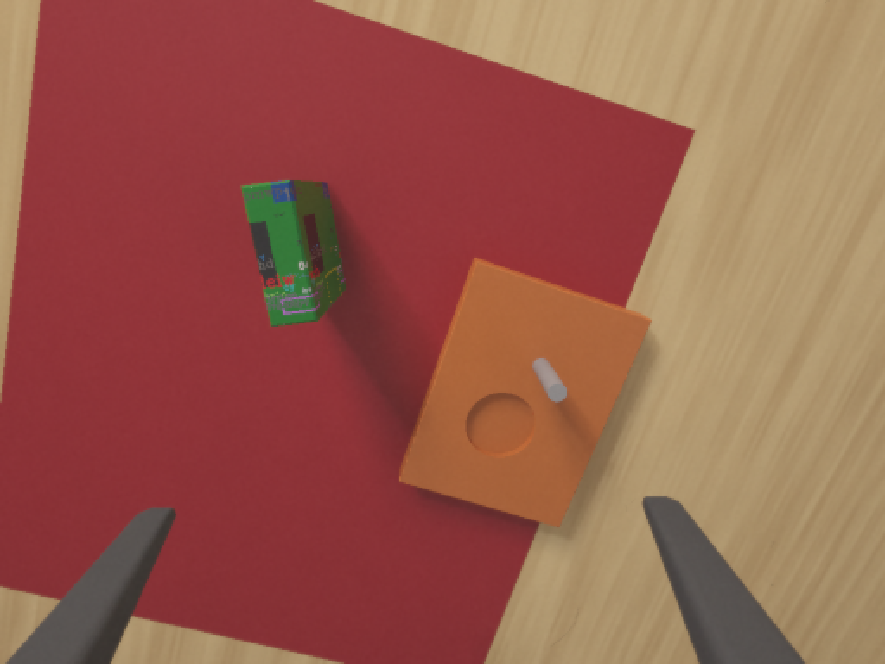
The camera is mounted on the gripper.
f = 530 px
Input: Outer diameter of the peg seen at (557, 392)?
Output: 0.7 cm.
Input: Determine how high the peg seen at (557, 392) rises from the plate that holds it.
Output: 3.0 cm.
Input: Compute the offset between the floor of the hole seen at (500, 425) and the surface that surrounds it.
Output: 0.4 cm.
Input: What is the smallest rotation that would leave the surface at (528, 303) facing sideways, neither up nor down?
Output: 90 degrees.
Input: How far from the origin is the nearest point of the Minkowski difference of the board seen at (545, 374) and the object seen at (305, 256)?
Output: 4.7 cm.
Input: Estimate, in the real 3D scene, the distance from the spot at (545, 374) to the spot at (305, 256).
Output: 10.0 cm.
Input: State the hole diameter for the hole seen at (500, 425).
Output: 3.0 cm.
